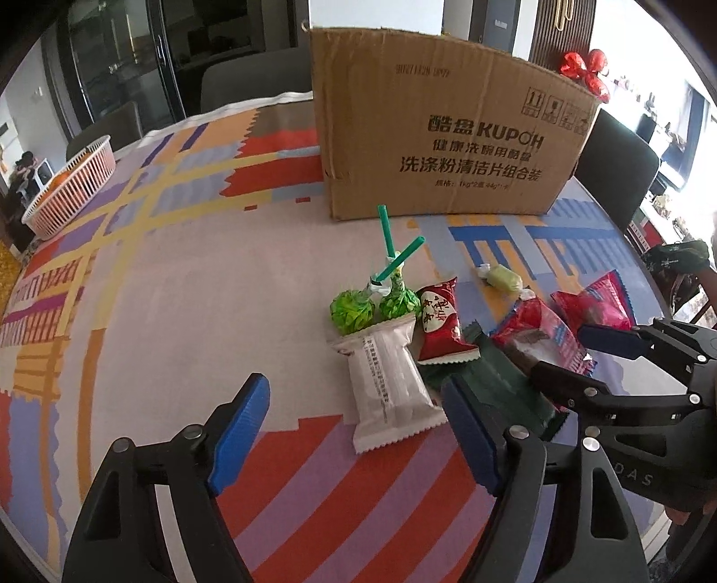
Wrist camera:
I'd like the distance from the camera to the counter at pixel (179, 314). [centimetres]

17.5

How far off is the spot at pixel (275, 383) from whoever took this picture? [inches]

6.0

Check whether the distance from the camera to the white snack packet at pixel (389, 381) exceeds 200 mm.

no

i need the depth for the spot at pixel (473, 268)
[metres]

0.196

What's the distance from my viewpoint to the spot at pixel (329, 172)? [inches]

6.9

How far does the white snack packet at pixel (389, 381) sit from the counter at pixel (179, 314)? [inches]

6.2

